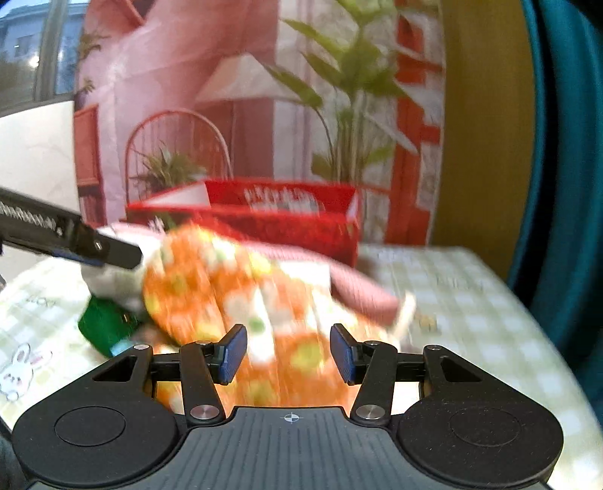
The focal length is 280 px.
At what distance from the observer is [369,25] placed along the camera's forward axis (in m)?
0.454

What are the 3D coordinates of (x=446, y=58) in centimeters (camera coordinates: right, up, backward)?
(34.8, 46.2, -43.9)

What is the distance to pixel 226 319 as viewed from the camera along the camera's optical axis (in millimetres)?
197

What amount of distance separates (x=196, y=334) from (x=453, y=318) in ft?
1.047

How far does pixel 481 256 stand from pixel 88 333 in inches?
31.72

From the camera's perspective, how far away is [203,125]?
26.04 inches

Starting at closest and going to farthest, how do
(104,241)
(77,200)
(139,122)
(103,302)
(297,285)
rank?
(104,241), (297,285), (103,302), (139,122), (77,200)

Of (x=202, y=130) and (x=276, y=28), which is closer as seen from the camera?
(x=276, y=28)

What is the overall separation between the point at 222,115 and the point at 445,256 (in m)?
0.629

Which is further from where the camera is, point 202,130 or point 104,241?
point 202,130

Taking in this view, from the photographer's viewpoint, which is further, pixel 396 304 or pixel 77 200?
pixel 77 200

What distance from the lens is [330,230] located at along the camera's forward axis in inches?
11.02

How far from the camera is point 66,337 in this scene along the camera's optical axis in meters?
0.261

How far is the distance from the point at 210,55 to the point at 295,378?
767 millimetres

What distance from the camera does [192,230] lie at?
220mm

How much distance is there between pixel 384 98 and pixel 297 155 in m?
0.248

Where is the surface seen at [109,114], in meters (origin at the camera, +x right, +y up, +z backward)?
(-0.621, 0.506, -0.715)

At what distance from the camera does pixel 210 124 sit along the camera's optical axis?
655 mm

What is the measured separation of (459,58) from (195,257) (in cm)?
69.3

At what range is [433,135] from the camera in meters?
0.530

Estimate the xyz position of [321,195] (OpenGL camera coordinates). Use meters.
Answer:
(0.052, 0.119, -0.490)

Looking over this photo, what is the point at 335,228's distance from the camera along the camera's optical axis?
0.278 m

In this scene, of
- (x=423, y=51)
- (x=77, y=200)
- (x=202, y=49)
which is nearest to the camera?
(x=423, y=51)
